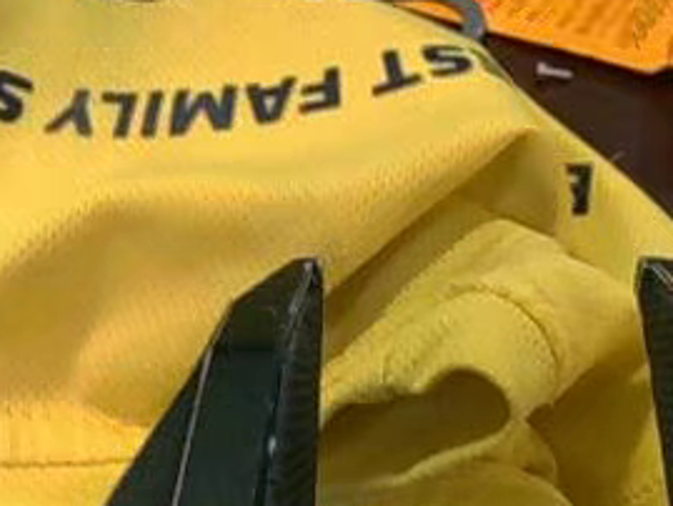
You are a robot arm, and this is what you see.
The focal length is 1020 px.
what is distance of pixel <531, 474> to the camera I'd say 171 mm.
what is distance of pixel <611, 259> to the camera I'd say 194 mm.
what is distance of pixel <173, 504> to the camera I'd say 79 mm.
what is distance of pixel <474, 28> to the camera I'd say 395 mm.
what is distance of pixel <98, 326> to the camera I'd say 185 mm.
what is distance of pixel <444, 311> to the camera I'd say 167 mm.
